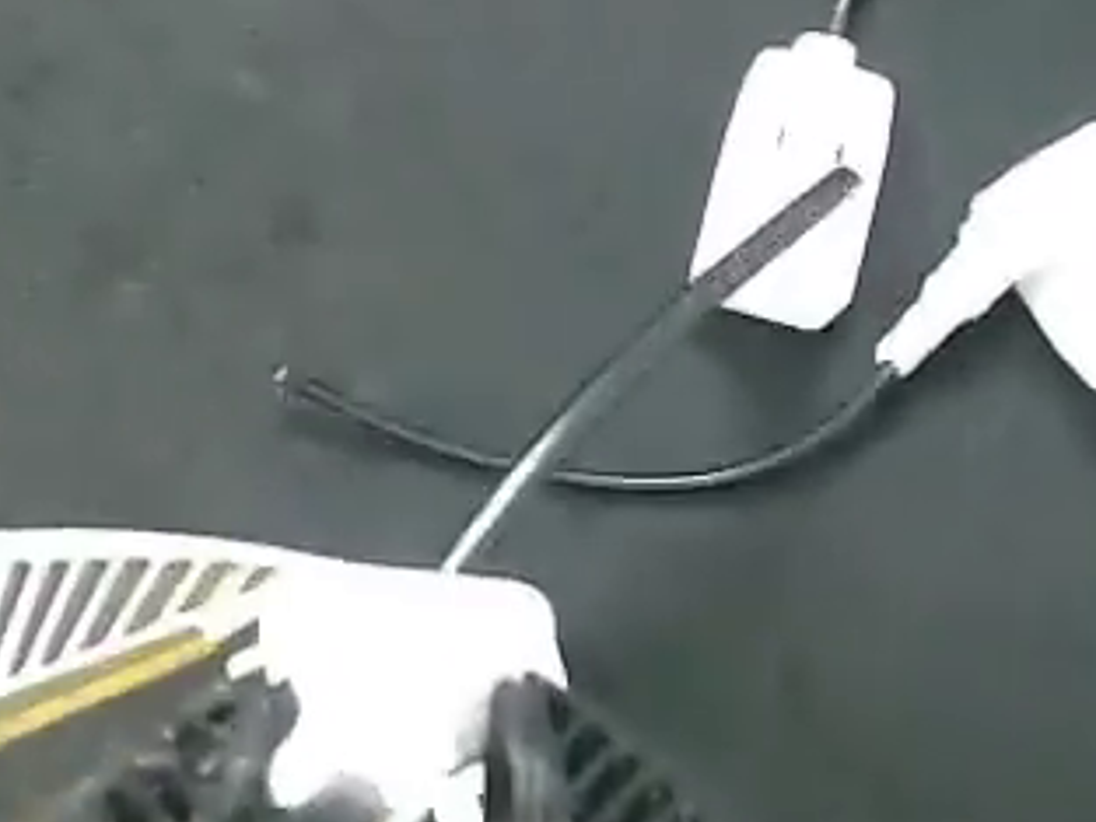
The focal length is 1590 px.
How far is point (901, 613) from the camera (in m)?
0.312
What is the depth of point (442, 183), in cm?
31.3
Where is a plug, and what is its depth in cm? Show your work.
Location: (1076, 229)
Edges: (1053, 343), (1076, 130)
Span in the image = √((1076 − 1053)² + (343 − 130)²) = 214 px
True span ≈ 4.0 cm
Distance from the camera = focal length × true span ÷ span in the image = 1590 × 4.0 ÷ 214 = 29.7 cm
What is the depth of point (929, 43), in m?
0.324
